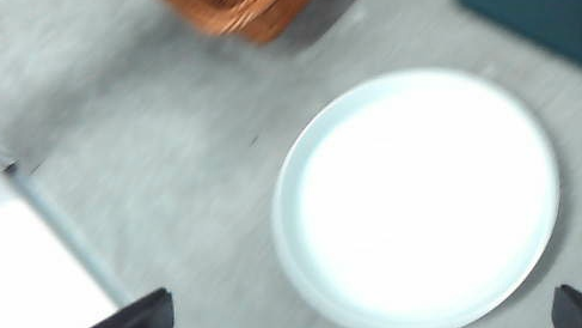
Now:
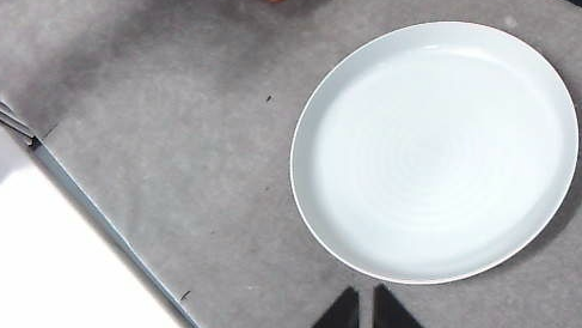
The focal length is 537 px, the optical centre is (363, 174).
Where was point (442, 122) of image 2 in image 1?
[425, 170]
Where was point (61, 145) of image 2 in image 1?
[47, 183]
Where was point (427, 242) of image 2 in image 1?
[409, 291]
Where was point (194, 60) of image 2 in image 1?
[180, 99]
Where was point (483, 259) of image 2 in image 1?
[463, 311]
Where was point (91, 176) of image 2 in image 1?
[77, 216]
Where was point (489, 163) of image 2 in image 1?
[470, 213]
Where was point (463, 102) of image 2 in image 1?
[444, 150]
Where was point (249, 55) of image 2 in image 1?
[235, 96]
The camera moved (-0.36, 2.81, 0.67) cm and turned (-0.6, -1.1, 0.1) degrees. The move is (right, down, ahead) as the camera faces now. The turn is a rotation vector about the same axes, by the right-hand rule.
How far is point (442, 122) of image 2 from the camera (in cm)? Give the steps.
Match in image 1: (425, 170)
Lens distortion: small
Corrected for the turn = (425, 170) rotated by (0.6, 1.1, -0.1) degrees = (435, 164)
Disparity in y = 164 - 122 = 42 px
Pixels from centre = 164 - 174 = -10 px
Depth = (focal length · move down - pixels from centre · move ahead) / disparity = (537 · 2.81 - (-10) · 0.67) / 42 = (1508.97 - (-6.7)) / 42 = 1515.67 / 42 = 36.1 cm
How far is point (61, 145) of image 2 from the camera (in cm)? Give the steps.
Match in image 1: (47, 183)
Lens distortion: small
Corrected for the turn = (47, 183) rotated by (0.6, 1.1, -0.1) degrees = (61, 178)
Disparity in y = 178 - 145 = 33 px
Pixels from centre = 178 - 174 = 4 px
Depth = (focal length · move down - pixels from centre · move ahead) / disparity = (537 · 2.81 - 4 · 0.67) / 33 = (1508.97 - 2.68) / 33 = 1506.29 / 33 = 45.6 cm
